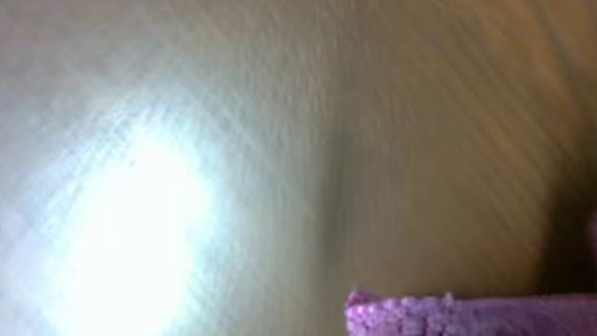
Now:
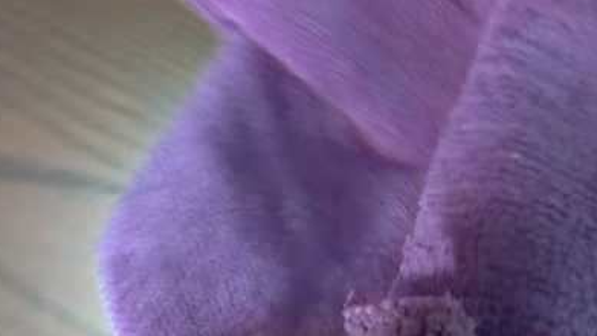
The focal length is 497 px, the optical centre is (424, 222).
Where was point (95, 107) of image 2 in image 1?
out of view
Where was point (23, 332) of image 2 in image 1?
out of view
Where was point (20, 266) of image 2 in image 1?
out of view
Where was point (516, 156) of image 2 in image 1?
out of view
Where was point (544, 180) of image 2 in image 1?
out of view
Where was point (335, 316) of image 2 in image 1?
out of view
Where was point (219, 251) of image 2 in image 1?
out of view
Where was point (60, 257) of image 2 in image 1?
out of view
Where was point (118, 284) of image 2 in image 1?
out of view
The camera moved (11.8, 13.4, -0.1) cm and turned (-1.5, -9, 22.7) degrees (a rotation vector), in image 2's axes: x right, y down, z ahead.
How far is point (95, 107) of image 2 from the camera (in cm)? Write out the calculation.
In image 1: out of view, so can't triangulate
Depth by eye ≈ 19.2 cm
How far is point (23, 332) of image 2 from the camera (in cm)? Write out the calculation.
In image 1: out of view, so can't triangulate
Depth by eye ≈ 21.6 cm
